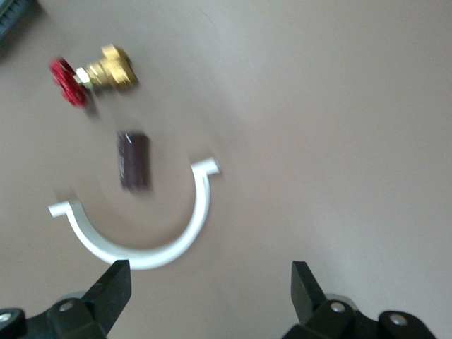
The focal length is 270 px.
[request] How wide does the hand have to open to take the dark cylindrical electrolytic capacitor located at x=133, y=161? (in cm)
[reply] 3.4 centimeters or so.
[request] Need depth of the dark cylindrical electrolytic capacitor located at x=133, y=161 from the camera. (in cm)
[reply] The depth is 29.3 centimeters.
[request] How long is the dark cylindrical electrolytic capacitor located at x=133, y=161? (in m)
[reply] It measures roughly 0.064 meters.
